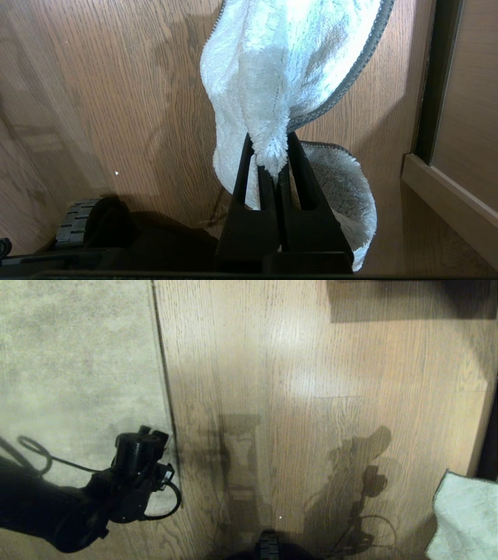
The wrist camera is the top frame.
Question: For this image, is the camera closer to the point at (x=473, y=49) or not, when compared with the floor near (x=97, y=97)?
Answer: yes

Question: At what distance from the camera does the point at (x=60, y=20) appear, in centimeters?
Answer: 39.7 centimeters

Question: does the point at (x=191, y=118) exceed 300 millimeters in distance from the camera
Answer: yes

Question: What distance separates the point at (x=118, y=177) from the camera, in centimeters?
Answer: 51.0 centimeters

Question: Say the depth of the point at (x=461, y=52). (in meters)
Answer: 0.346 meters

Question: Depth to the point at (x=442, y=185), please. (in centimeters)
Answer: 40.0 centimeters

